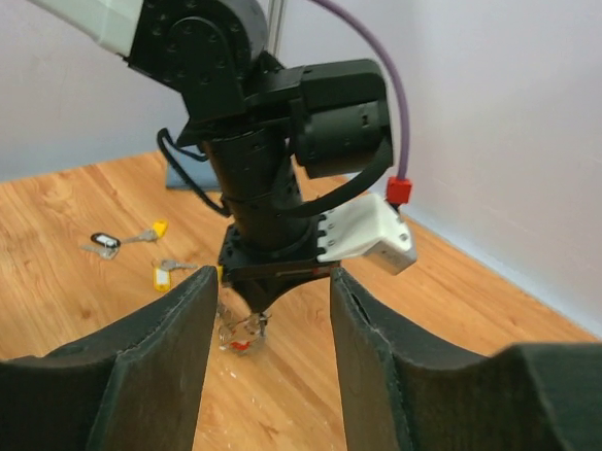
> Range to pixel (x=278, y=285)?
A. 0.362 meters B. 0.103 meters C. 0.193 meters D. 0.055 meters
A
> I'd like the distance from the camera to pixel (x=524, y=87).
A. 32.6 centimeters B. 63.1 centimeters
B
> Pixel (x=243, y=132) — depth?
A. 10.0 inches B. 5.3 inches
A
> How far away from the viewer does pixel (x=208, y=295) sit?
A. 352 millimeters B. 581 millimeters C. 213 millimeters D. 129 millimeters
D
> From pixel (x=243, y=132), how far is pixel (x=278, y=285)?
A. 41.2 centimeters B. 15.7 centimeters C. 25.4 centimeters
B
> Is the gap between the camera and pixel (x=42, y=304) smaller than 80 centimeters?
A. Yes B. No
A
